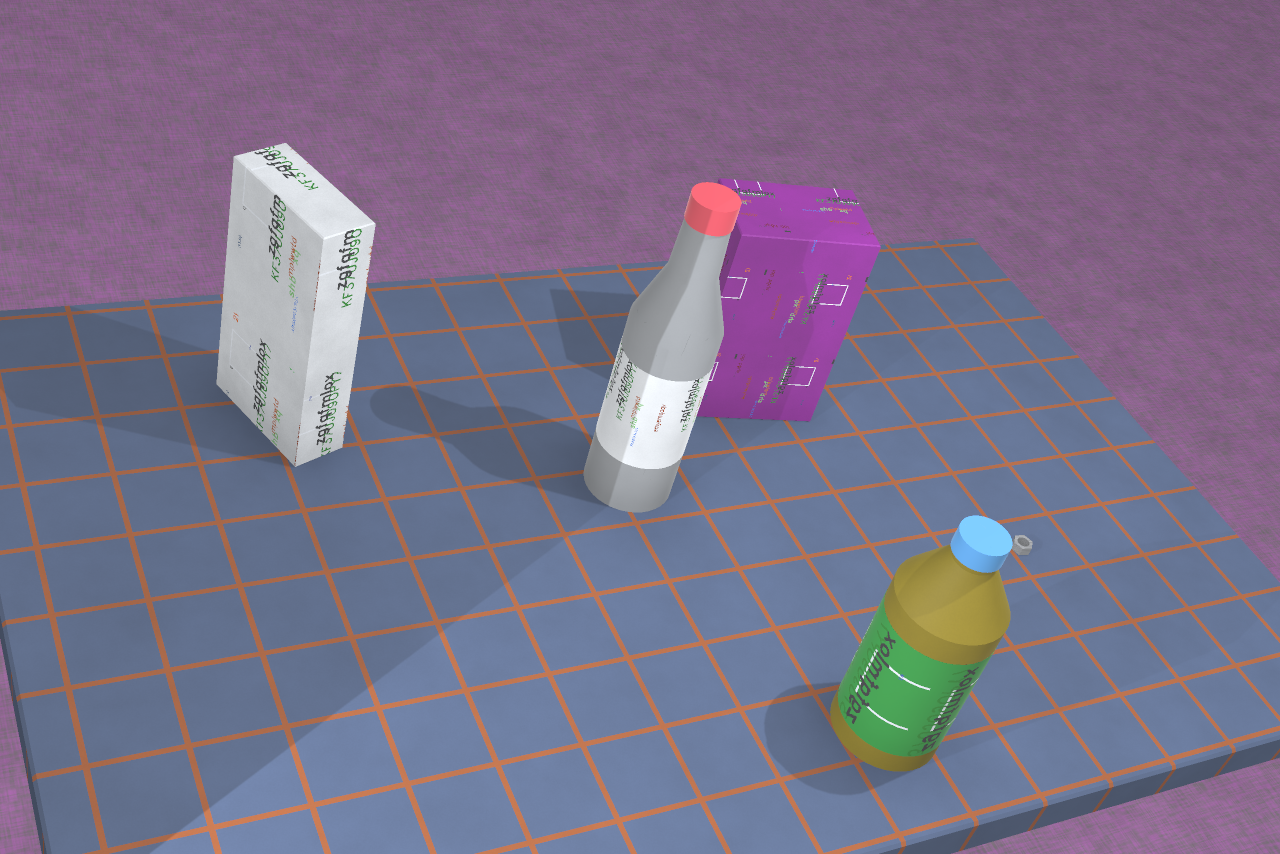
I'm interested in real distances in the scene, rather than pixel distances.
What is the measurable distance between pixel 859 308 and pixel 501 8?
174.1 cm

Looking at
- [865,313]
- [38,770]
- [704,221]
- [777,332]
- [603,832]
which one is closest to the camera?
[38,770]

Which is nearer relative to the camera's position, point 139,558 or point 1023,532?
point 139,558

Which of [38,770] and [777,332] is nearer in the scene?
[38,770]

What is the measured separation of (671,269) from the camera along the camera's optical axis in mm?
939

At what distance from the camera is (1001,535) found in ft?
2.788

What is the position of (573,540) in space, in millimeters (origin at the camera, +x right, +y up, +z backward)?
(-42, -73, -1008)

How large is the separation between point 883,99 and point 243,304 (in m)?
2.130

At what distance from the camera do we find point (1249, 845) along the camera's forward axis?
1.773 meters

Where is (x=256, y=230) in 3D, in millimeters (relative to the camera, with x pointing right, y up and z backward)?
(-227, 116, -933)

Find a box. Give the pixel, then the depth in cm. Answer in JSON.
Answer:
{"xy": [786, 298], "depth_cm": 106.8}

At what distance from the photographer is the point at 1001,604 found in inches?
33.99

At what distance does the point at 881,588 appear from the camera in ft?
3.417

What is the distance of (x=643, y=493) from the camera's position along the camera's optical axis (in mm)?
1030

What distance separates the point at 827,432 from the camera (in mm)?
1150

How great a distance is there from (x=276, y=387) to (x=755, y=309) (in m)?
0.322

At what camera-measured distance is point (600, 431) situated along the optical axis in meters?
1.020

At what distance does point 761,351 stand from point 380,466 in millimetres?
275
